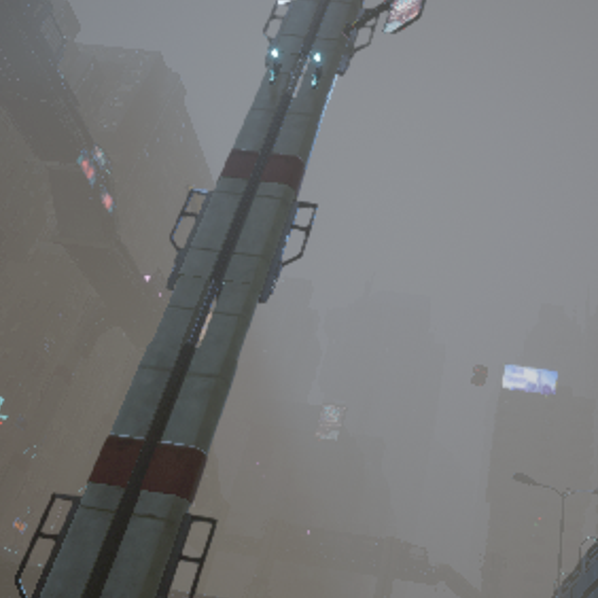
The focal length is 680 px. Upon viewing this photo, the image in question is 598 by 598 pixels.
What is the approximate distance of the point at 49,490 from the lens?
81.0 metres

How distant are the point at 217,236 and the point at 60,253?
66043 millimetres

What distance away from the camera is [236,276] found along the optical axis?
1790 cm

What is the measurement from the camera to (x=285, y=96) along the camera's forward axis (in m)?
21.5

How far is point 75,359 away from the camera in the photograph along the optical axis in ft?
232

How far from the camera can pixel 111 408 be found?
3071 inches

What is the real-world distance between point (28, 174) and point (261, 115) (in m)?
55.2

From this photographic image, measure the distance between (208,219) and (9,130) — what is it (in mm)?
55376

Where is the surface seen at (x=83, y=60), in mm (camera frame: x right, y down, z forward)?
(-21026, -24185, 78484)

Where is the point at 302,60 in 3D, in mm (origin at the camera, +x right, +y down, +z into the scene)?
(358, -7427, 22540)

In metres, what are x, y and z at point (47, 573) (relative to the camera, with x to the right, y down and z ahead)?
(-4.91, 5.64, 14.58)

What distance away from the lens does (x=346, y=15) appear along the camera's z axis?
23655 mm

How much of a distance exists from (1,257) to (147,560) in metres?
62.4

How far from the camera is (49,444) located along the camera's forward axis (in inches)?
3157

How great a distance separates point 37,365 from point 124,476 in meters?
63.2

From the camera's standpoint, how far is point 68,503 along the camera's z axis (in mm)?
72234

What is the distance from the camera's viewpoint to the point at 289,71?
73.6 ft

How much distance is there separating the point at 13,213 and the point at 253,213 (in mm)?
56142
